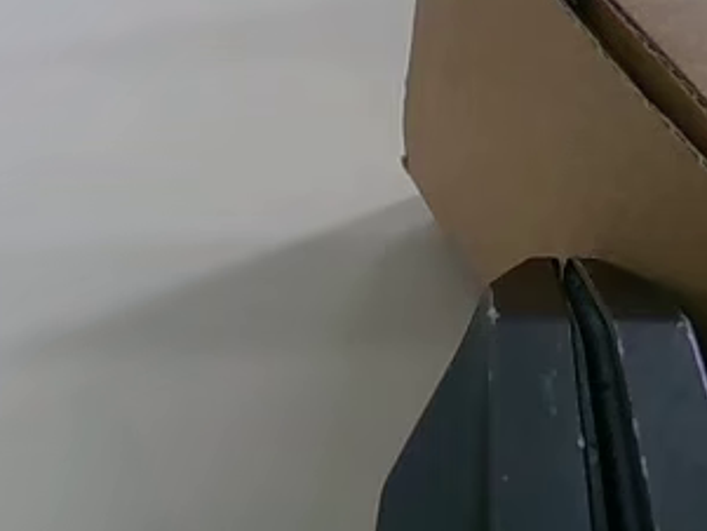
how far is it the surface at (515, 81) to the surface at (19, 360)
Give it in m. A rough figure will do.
~0.08 m.
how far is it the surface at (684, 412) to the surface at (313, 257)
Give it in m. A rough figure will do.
~0.09 m.
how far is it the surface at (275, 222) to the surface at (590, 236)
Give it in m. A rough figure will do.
~0.07 m.
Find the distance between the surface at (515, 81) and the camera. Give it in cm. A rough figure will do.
~11 cm.
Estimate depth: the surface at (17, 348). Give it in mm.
~143 mm.
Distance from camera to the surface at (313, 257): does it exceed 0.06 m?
Yes.
